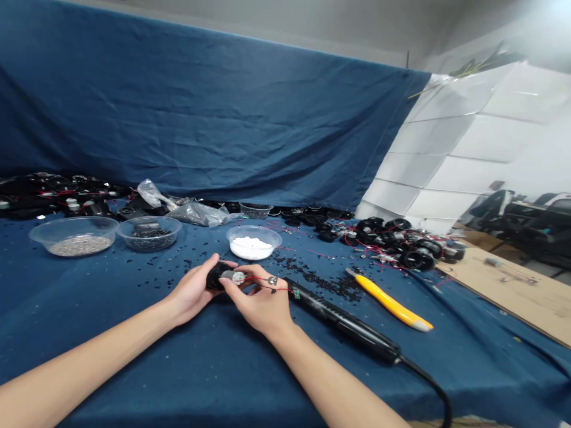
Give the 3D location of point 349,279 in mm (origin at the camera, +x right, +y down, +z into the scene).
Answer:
(140, 198, 467)

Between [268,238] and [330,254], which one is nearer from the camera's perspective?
[268,238]

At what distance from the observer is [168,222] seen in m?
0.516

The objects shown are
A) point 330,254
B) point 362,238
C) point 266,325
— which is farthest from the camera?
point 362,238

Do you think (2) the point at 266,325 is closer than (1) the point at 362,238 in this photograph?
Yes

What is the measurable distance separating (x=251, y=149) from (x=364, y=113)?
381 millimetres

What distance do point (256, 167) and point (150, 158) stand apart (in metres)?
0.342

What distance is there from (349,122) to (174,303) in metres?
0.776

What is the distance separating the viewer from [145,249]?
0.381 m

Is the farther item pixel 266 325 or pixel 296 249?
pixel 296 249

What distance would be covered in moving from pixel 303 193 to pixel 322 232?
0.220 metres

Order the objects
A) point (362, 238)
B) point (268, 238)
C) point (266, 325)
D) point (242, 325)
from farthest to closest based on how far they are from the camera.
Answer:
point (362, 238) → point (268, 238) → point (242, 325) → point (266, 325)

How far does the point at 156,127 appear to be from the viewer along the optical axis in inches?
19.62

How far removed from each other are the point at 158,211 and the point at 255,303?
0.554 m

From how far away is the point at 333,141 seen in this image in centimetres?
68.4

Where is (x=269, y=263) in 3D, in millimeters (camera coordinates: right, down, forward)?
(-39, 159, 455)

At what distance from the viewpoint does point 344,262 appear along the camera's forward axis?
0.541 m

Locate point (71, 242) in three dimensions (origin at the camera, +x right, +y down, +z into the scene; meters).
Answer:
(-0.469, 0.083, 0.340)

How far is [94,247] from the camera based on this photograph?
34.0cm

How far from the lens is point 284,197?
757 mm

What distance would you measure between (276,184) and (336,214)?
0.339m

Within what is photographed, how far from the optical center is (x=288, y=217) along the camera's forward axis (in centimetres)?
78.1

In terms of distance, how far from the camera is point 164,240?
43.0 centimetres
